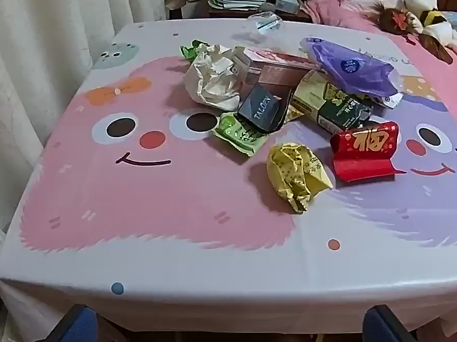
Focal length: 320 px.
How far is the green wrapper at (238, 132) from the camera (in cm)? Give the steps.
Real span: about 6.0 cm
Opposite edges: (218, 120), (260, 146)
Span in pixels = sqrt((260 - 218)^2 + (146 - 120)^2) = 49 px
Distance from the camera = focal length * real span / span in pixels = 320 * 6.0 / 49 = 39.2 cm
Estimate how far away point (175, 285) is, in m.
0.279
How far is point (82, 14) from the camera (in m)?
0.471
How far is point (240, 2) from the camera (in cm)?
111.6
